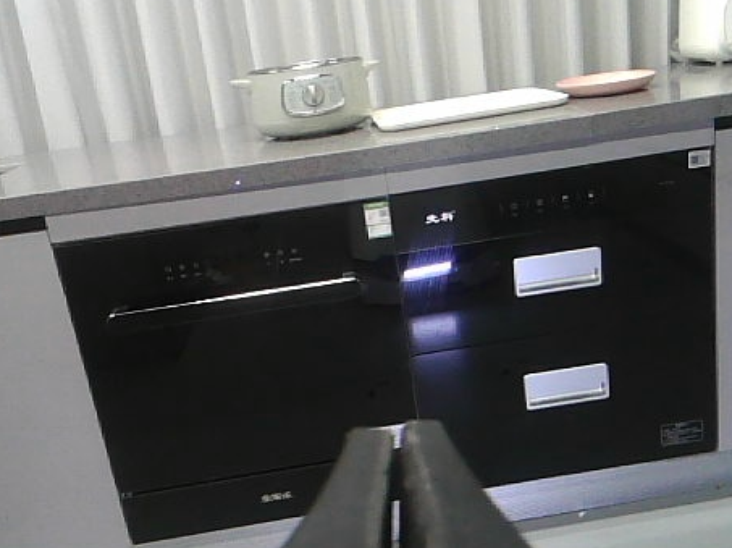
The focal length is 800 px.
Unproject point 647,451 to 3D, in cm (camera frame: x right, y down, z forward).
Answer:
(56.1, 35.5, 159.4)

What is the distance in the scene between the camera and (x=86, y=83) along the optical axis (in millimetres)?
2110

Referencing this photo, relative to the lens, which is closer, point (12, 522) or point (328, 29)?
point (12, 522)

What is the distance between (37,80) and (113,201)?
2.851 feet

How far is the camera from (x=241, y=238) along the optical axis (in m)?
1.424

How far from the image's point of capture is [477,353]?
59.27 inches

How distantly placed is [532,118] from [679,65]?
2.366 feet

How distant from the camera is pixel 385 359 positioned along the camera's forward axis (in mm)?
1496

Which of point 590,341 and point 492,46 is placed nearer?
point 590,341

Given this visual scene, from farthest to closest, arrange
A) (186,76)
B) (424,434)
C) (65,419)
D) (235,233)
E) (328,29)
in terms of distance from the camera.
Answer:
(186,76)
(328,29)
(65,419)
(235,233)
(424,434)

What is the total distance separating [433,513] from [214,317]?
4.636ft

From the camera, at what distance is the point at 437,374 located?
4.964ft

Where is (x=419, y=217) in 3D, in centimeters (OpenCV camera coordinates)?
(9.4, -9.9, 141.8)

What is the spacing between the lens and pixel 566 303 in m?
1.483

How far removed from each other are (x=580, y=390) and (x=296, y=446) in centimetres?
56.2

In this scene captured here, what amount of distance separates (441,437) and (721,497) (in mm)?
1738

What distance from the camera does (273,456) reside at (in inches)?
62.09

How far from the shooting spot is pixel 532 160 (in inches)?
54.90

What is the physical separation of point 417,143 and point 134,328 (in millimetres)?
607

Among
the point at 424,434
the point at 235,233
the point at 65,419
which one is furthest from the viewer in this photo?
the point at 65,419

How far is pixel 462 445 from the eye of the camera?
5.135 ft

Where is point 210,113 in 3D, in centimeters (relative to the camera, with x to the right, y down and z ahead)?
(-41.1, -42.3, 215.0)

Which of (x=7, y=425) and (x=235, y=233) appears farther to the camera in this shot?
(x=7, y=425)
